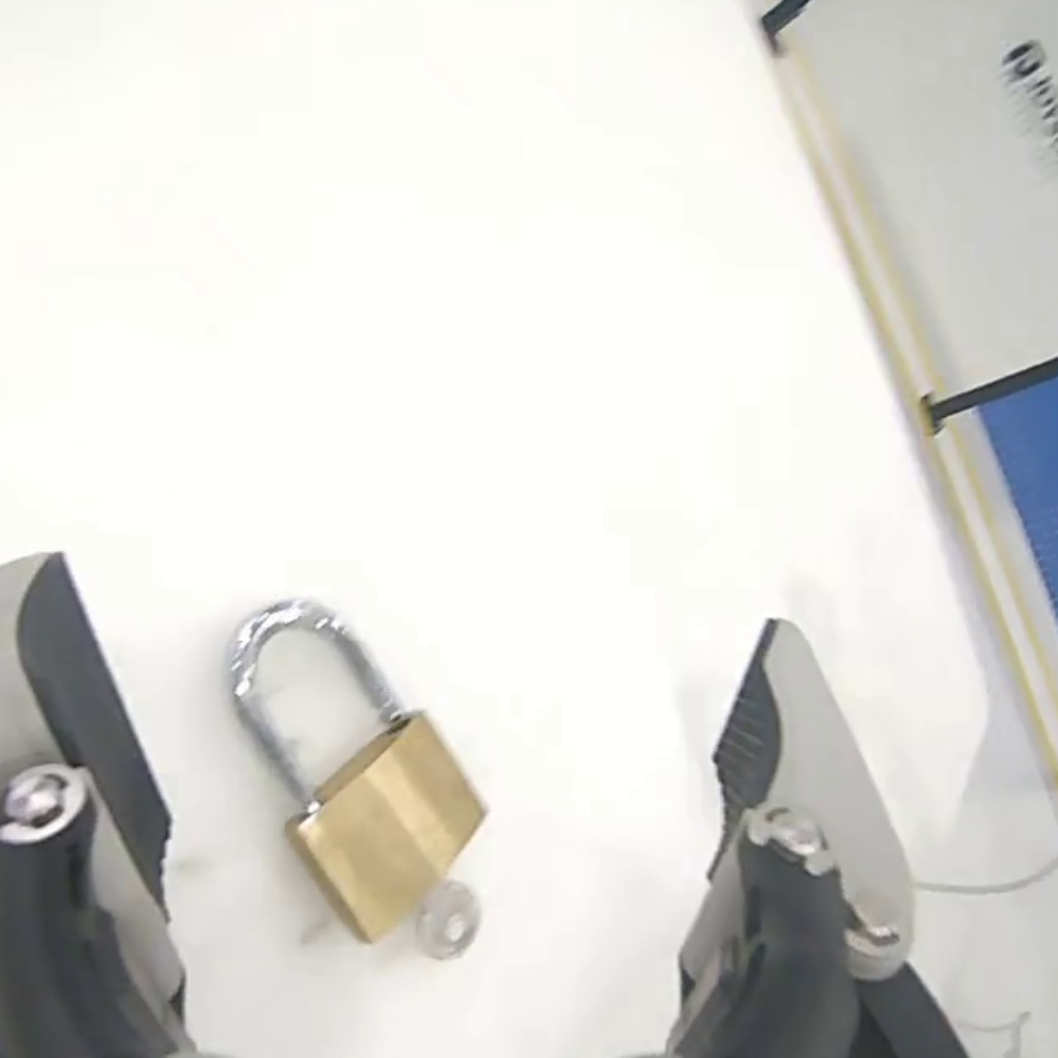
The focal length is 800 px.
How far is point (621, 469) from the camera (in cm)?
29.4
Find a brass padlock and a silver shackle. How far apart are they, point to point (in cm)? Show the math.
Brass padlock: at (378, 835), depth ~ 18.2 cm
Silver shackle: at (290, 616), depth ~ 18.8 cm
Offset in the image plane ~ 5.4 cm
Depth offset = 18.8 - 18.2 = 0.6 cm
Straight-line distance = sqrt(offset in the image plane**2 + depth offset**2) = sqrt(5.4**2 + 0.6**2) = 5.4 cm
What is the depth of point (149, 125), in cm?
18.9
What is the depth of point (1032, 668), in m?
2.818
